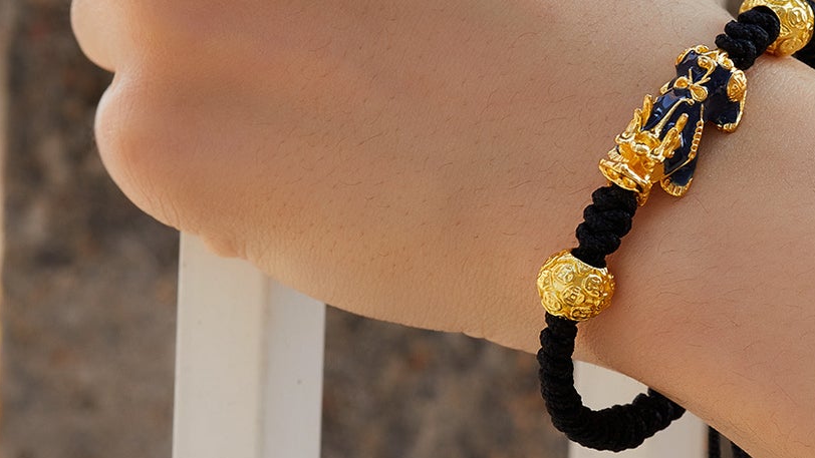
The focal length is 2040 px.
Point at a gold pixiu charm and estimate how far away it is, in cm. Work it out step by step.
Position in the image: (676, 124)
Opposite edges: (622, 186), (730, 59)
Size in the image = √((730 - 622)² + (186 - 59)²) = 167 px
True size ≈ 2.5 cm
Distance from the camera = focal length × true size / size in the image = 2040 × 2.5 / 167 = 30.5 cm
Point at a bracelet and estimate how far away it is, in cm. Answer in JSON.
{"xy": [591, 294], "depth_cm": 30.7}
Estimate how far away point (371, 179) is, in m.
0.321
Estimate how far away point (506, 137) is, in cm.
31.8
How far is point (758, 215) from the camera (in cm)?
31.0
